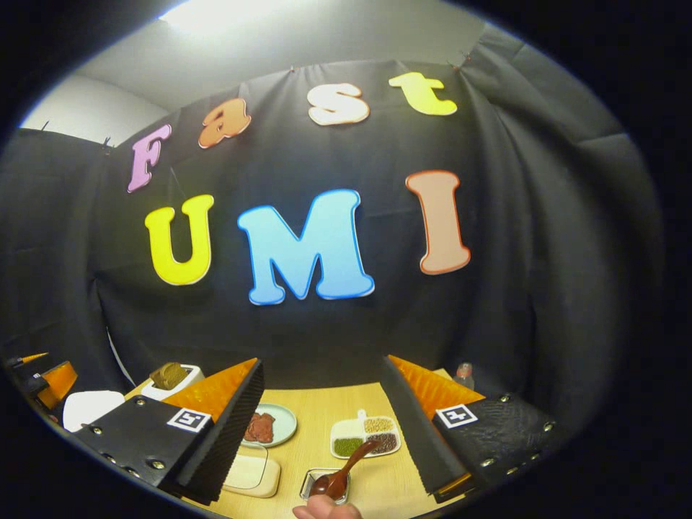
Question: Would the surface at (163, 264) be more than 0.3 meters from the camera in this shot? Reply YES or NO.
Answer: YES

Question: How far would I have to move to get from the surface at (188, 151) to the surface at (168, 259) in a straight line?
Answer: about 0.418 meters

Question: what depth is the surface at (188, 151) at
Answer: about 0.555 meters

Question: Any idea how far the surface at (179, 269) is from the surface at (182, 220)?
Answer: about 0.172 meters

Question: How far do you reckon the surface at (251, 313) is from the surface at (294, 254)?
Answer: about 0.216 meters

